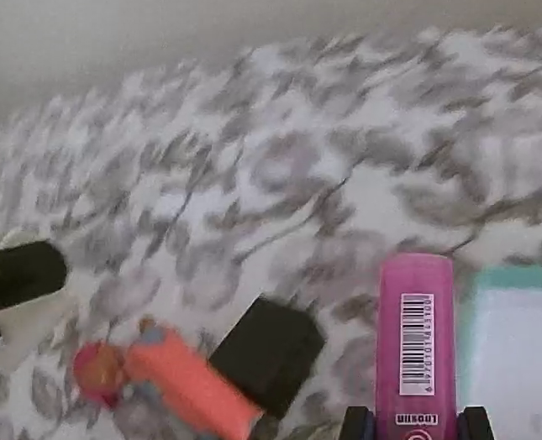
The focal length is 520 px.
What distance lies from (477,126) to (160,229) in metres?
0.246

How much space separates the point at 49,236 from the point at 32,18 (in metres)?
0.441

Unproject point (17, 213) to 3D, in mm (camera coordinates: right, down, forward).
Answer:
(-300, -16, 555)

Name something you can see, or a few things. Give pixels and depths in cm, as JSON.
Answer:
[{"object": "bedspread", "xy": [315, 164], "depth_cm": 36.3}]

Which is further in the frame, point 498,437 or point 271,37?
point 271,37

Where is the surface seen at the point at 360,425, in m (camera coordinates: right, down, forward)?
(0.018, 0.045, 0.105)

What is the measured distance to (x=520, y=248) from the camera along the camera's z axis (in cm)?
25.3

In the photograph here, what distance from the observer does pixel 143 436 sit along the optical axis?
0.902ft

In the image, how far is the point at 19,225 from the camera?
531mm

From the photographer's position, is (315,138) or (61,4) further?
(61,4)

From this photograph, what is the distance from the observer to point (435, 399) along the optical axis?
112 millimetres

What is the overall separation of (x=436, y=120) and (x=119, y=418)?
0.956 feet

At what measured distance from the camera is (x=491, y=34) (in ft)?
1.354

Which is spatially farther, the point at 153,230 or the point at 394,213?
the point at 153,230

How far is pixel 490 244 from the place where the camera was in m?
0.263

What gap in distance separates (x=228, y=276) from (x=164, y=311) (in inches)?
1.95

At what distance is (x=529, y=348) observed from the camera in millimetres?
212

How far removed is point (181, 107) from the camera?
53.5cm
